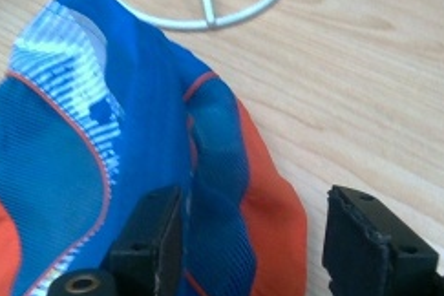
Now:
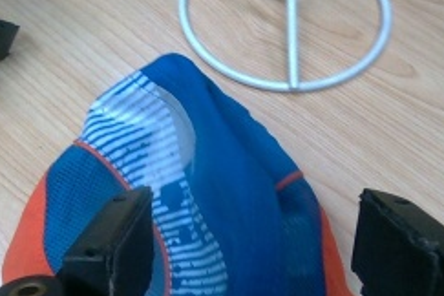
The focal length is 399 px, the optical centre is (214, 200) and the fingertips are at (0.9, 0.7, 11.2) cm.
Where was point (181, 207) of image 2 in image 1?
[111, 120]
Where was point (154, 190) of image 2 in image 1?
[82, 110]
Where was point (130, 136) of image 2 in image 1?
[53, 61]
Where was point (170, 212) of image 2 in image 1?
[101, 125]
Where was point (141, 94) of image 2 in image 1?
[57, 21]
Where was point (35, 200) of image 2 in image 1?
out of view
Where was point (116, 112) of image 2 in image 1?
[37, 44]
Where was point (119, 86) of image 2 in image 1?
[36, 18]
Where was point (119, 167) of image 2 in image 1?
[47, 90]
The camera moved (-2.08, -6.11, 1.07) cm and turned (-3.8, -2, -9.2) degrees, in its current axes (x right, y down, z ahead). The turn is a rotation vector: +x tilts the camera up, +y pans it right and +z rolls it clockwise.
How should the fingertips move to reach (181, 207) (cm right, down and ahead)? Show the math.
In image 1: (111, 120)
Lens distortion: small
With the camera's turn undone = (111, 120) rotated by (3.8, 2, 9.2) degrees = (140, 78)
Shift in y = 78 - 207 = -129 px
Pixels from centre = 78 - 200 = -122 px
Depth = (focal length · move down - pixels from centre · move ahead) / shift = (399 · (-6.11) - (-122) · 1.07) / (-129) = (-2437.89 - (-130.54)) / (-129) = -2307.35 / (-129) = 17.9 cm
Right of the camera = (x - centre x) · depth / focal length = (181 - 214) · 17.9 / 399 = -1.5 cm
Down from the camera = (y - centre y) · depth / focal length = (207 - 200) · 17.9 / 399 = 0.3 cm
From the fingertips = (right, down, depth) - fingertips = (-1.5, 0.3, 17.9) - (0.9, 0.7, 11.2) = (-2.4, -0.4, 6.7) cm
Between the fingers? no
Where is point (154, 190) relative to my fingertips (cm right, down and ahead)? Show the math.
In image 1: (82, 110)
Lens distortion: small
With the camera's turn undone = (82, 110) rotated by (3.8, 2, 9.2) degrees = (113, 64)
Shift in y = 64 - 190 = -126 px
Pixels from centre = 64 - 200 = -136 px
Depth = (focal length · move down - pixels from centre · move ahead) / shift = (399 · (-6.11) - (-136) · 1.07) / (-126) = (-2437.89 - (-145.52)) / (-126) = -2292.37 / (-126) = 18.2 cm
Right of the camera = (x - centre x) · depth / focal length = (154 - 214) · 18.2 / 399 = -2.7 cm
Down from the camera = (y - centre y) · depth / focal length = (190 - 200) · 18.2 / 399 = -0.5 cm
From the fingertips = (right, down, depth) - fingertips = (-2.7, -0.5, 18.2) - (0.9, 0.7, 11.2) = (-3.6, -1.2, 7.0) cm
Between the fingers? no
